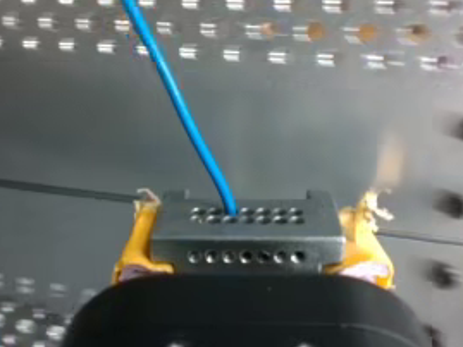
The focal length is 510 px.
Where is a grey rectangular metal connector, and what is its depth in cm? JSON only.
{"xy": [283, 234], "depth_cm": 11.5}
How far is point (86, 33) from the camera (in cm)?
23.6
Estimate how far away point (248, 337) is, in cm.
7.6
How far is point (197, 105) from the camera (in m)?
0.230
